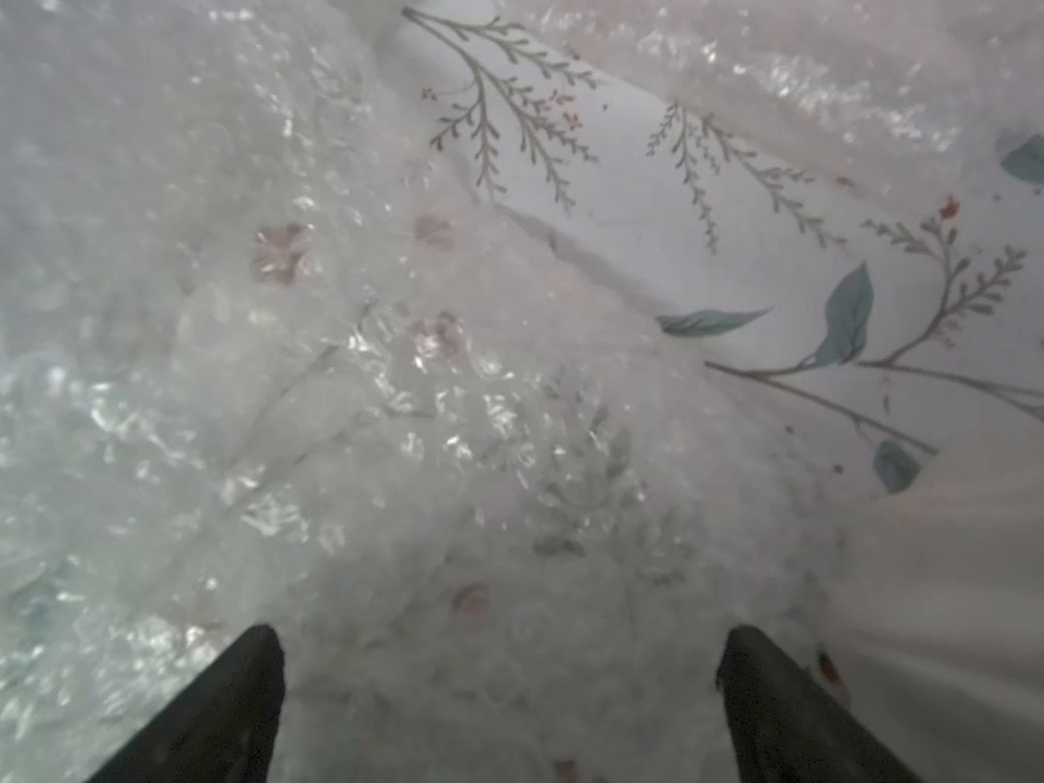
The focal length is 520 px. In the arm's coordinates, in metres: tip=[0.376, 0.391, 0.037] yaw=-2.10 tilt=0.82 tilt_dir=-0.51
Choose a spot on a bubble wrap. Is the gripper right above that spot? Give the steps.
Bubble wrap: pixel (181, 384)
Going straight down, the gripper lands at: (508, 650)
Error right in the image ~ -0.078 m
Error up in the image ~ 0.053 m
Image right, in the arm's axes = (cos(yaw), sin(yaw)) = (cos(-2.10), sin(-2.10)) = (-0.505, -0.863)
Image up, in the arm's axes = (-sin(yaw), cos(yaw)) = (0.863, -0.505)
Move = error right * image right + error up * image up = -0.078 * (-0.505, -0.863) + 0.053 * (0.863, -0.505) = (0.085, 0.041) m
Target = tip + move = (0.376, 0.391) + (0.085, 0.041) = (0.461, 0.432) m
Length of the move = sqrt(0.085**2 + 0.041**2) = 0.094 m
Lined up (within 0.02 m)? 0.094 >= 0.02, so no
